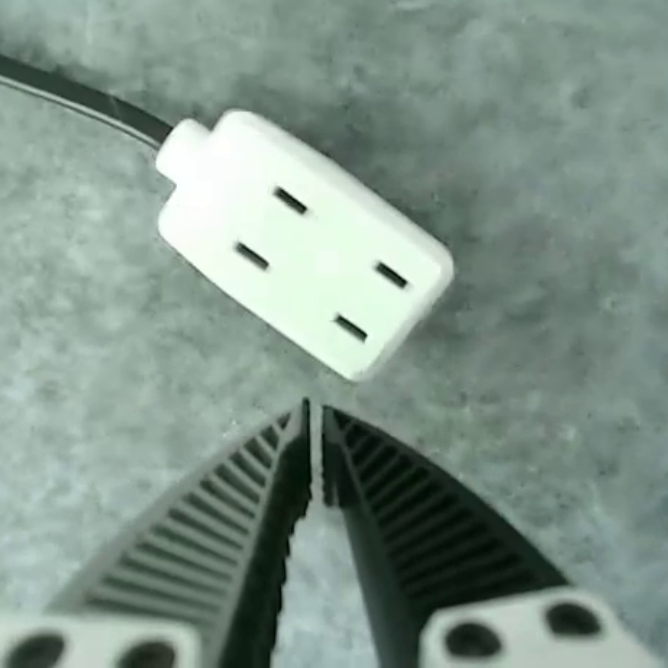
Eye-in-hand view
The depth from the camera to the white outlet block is 4.4 inches.
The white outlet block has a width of 1.1 inches.
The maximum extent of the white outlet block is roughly 2.0 inches.
